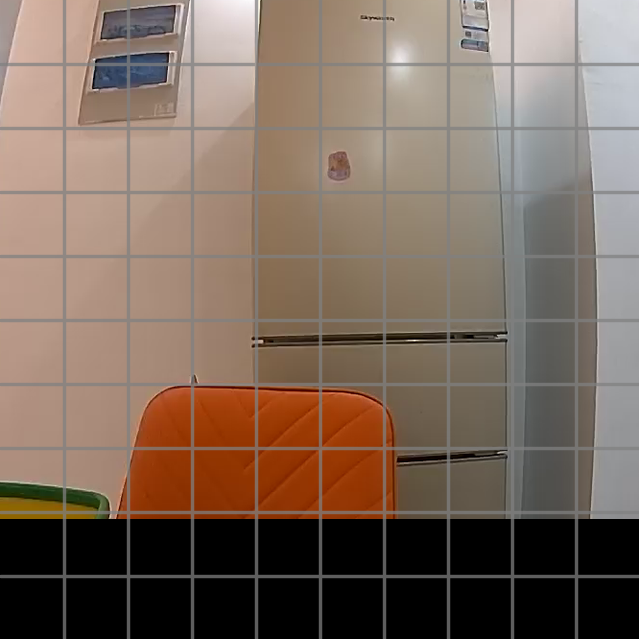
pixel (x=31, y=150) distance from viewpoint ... 1.7 meters.
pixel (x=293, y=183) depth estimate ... 1.2 meters.
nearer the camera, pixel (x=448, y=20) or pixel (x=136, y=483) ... Pixel (x=136, y=483).
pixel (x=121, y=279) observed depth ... 1.7 meters.
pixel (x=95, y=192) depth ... 1.7 meters.
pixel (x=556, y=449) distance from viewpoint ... 1.4 meters.
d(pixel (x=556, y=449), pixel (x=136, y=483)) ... 1.2 meters.
